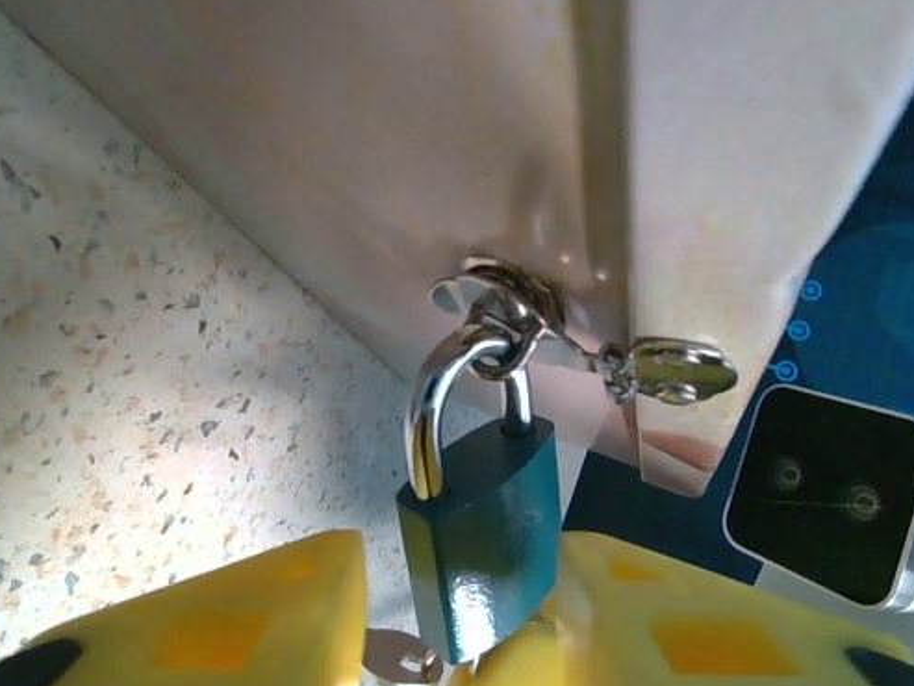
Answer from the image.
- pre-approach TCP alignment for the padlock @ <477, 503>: right 0.002 m and up 0.013 m
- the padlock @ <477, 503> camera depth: 0.085 m
